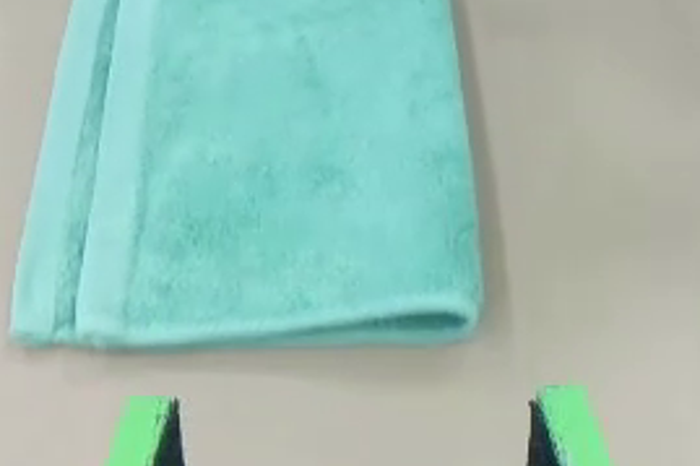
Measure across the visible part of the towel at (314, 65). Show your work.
Physical span ≈ 18.3 cm
Opposite edges: (58, 71), (456, 63)
Apparent span = sqrt((456 - 58)^2 + (71 - 63)^2) = 398 px
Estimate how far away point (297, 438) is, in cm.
32.3
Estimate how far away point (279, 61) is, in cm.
42.2
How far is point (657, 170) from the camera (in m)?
0.387
